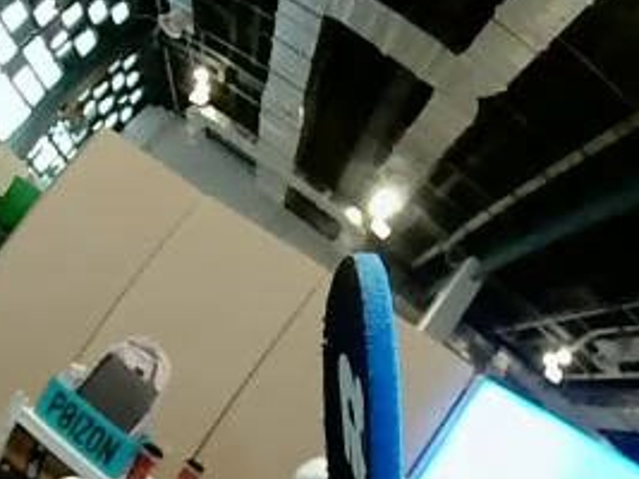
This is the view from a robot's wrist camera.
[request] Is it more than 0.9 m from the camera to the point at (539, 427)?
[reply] yes
